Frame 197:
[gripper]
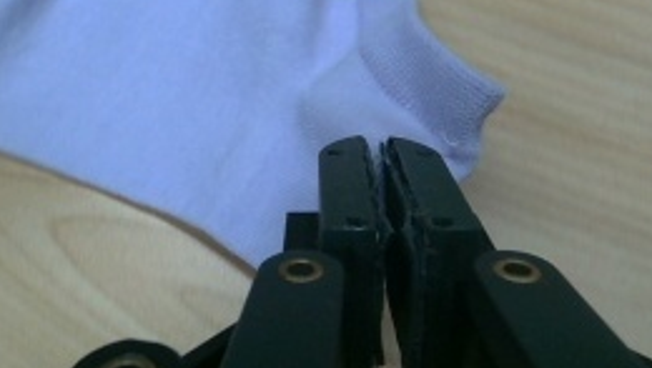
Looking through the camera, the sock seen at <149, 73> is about 15.0 cm away.
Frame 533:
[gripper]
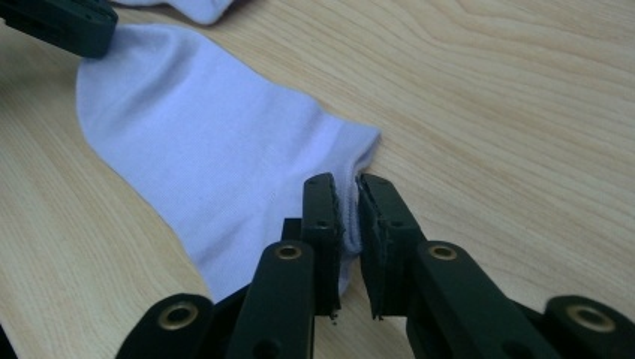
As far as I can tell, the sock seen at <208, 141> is 14.6 cm from the camera.
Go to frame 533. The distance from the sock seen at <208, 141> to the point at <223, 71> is 4.5 cm.
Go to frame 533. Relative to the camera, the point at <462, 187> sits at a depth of 12.8 cm.
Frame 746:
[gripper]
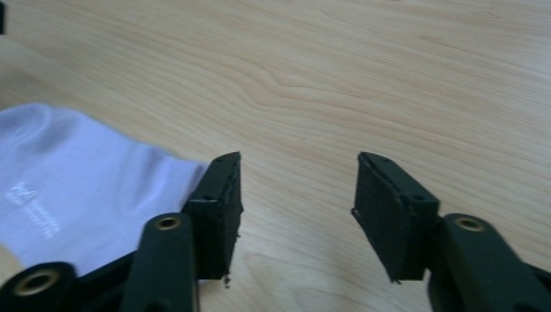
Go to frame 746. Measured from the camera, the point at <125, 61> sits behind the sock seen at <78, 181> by 8.0 cm.
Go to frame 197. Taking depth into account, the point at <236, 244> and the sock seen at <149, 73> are 6.2 cm apart.
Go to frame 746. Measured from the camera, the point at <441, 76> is 20.2 cm away.
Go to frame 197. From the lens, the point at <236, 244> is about 11.8 cm away.
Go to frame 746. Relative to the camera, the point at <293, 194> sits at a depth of 15.4 cm.
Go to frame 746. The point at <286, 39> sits 24.6 cm from the camera.
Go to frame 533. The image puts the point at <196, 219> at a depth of 12.0 cm.
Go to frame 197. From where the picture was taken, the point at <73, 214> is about 13.8 cm away.
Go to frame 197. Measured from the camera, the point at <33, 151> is 14.5 cm away.
